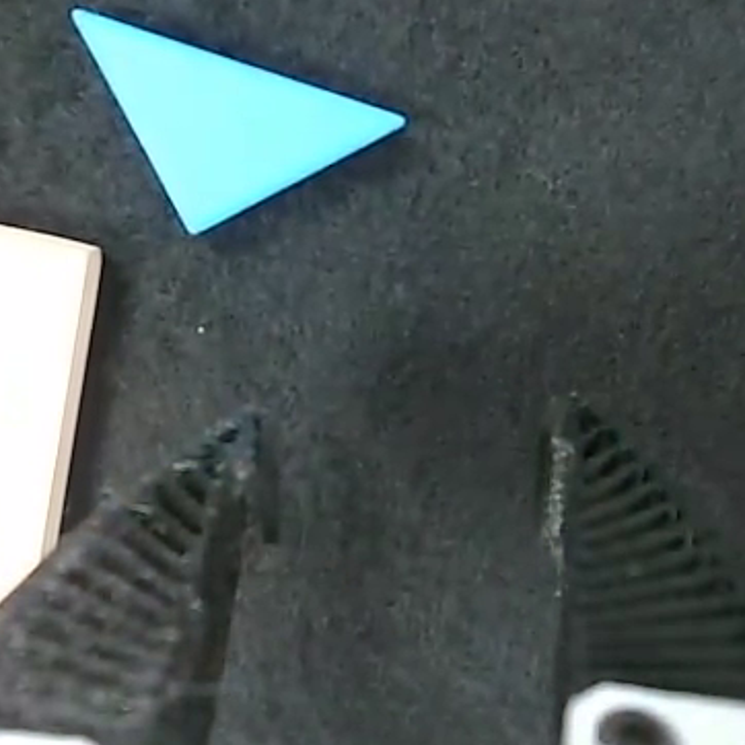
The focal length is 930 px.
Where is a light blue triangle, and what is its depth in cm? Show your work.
Pixel: (227, 122)
Edges: (184, 227), (240, 61)
Apparent size = √((240 − 184)² + (227 − 61)²) = 175 px
Physical size ≈ 2.4 cm
Depth = focal length × physical size / apparent size = 930 × 2.4 / 175 = 12.8 cm
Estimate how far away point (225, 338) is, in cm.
14.3
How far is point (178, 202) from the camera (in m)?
0.131
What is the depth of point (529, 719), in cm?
15.3
